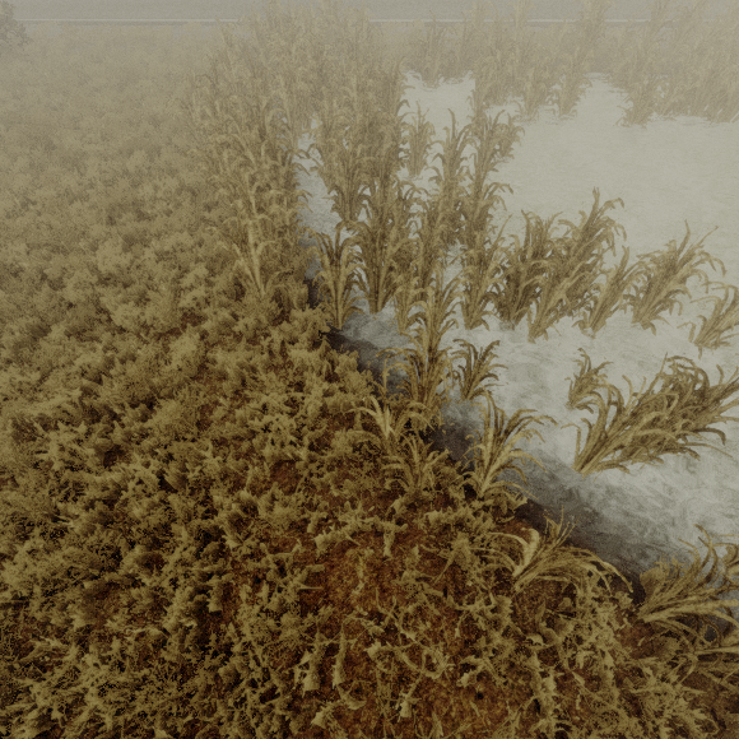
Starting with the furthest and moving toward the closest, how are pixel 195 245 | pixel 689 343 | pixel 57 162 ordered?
pixel 57 162, pixel 195 245, pixel 689 343

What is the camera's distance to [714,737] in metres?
3.48

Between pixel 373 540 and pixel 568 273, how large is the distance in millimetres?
4738

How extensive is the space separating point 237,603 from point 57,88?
55.4ft

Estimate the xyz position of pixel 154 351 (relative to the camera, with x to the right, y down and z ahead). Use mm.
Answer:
(-3364, -283, 6434)

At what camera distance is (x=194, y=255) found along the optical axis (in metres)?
7.82

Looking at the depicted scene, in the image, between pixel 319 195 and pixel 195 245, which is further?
pixel 319 195

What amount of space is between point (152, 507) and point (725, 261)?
10.7 metres

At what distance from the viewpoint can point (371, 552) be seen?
4.54 m

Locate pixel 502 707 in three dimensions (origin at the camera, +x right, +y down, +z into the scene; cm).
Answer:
(123, 314, 371)

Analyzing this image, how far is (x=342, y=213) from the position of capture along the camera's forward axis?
824 cm

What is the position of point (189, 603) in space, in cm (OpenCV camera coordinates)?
(-184, 239, 415)

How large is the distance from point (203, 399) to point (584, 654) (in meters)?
5.01

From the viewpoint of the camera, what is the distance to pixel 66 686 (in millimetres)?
3908

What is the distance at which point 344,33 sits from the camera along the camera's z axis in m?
12.7

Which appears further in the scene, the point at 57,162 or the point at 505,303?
the point at 57,162

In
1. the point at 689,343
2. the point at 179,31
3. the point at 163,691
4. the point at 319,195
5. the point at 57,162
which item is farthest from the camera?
the point at 179,31

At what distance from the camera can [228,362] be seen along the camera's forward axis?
5863 mm

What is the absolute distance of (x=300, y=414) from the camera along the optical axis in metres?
5.25

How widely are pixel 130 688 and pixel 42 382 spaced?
15.9 ft

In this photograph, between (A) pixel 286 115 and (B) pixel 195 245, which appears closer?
(B) pixel 195 245

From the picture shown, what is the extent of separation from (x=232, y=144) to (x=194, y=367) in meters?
4.40

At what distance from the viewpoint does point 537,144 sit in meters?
11.2
